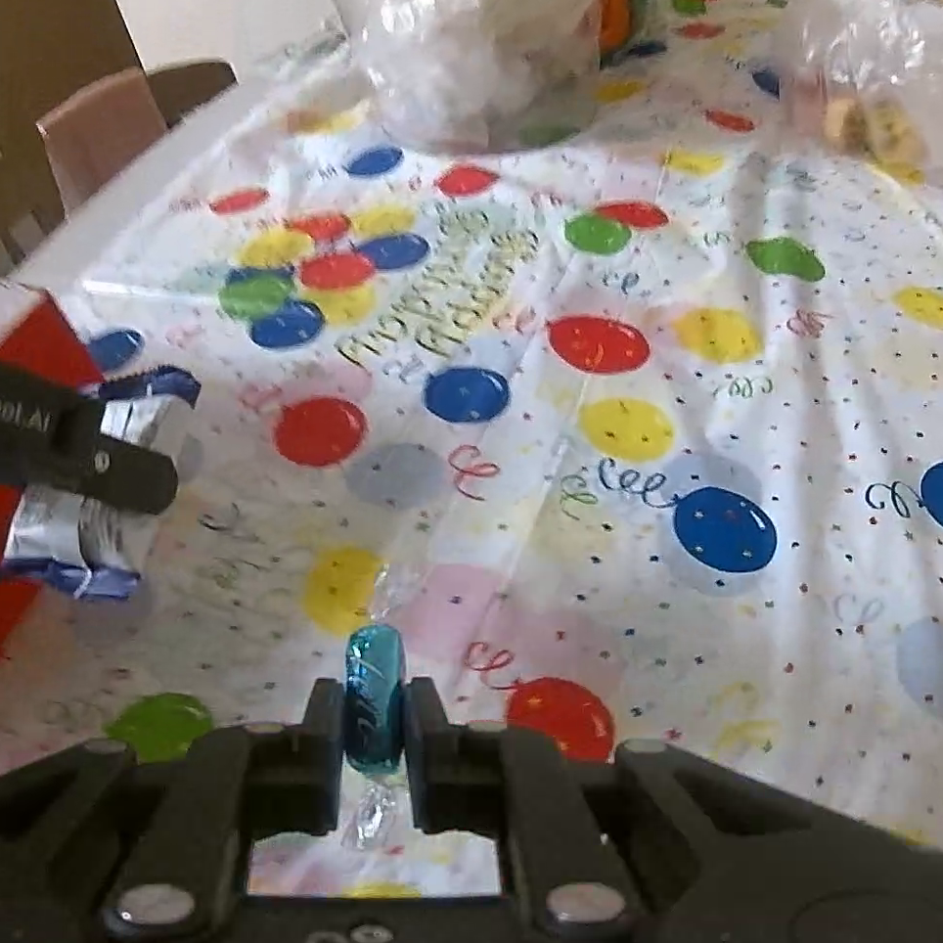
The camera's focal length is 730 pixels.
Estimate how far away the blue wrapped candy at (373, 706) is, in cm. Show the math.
Physical size ≈ 2.7 cm
Edges: (373, 774), (375, 624)
Apparent size = √((375 − 373)² + (774 − 624)²) = 150 px
Depth = focal length × physical size / apparent size = 730 × 2.7 / 150 = 13.1 cm
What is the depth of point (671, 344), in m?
0.338
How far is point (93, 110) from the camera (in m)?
0.741
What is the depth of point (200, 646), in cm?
29.9
